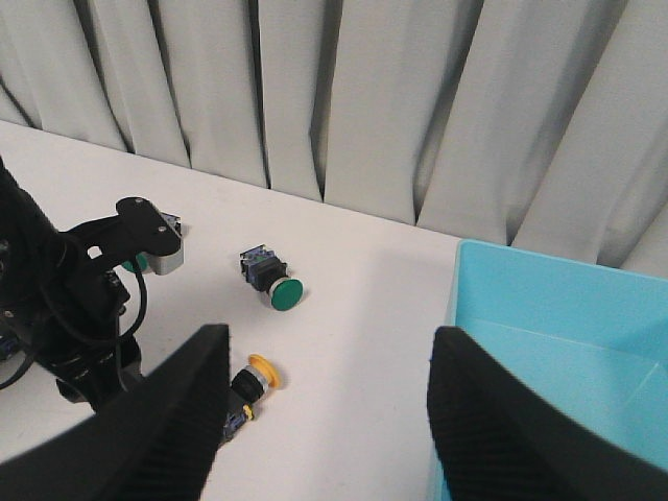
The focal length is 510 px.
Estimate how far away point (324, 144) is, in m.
0.62
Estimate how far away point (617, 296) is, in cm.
48.6
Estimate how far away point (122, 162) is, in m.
0.73
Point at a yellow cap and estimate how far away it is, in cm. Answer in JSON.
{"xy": [256, 360], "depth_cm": 46.3}
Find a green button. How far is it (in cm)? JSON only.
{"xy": [286, 294], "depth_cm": 53.8}
